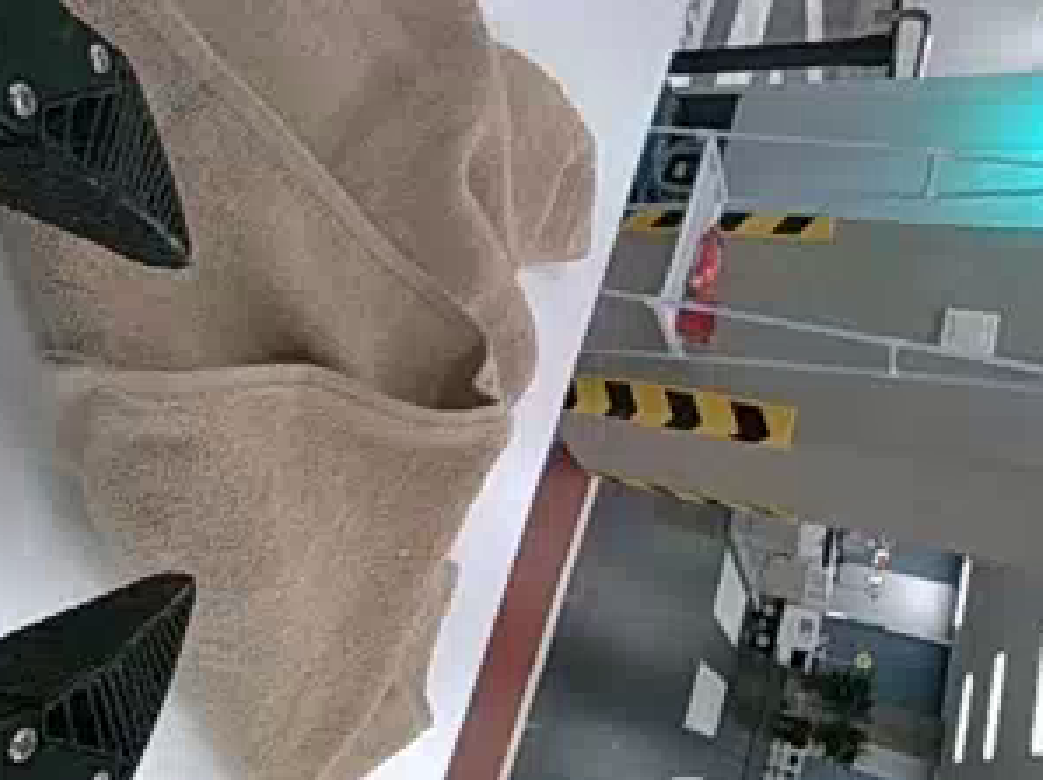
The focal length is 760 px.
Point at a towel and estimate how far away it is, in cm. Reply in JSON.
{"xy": [292, 376], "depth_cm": 28.0}
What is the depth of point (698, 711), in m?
6.508
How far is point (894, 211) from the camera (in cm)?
216.6
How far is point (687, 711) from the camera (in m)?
6.086
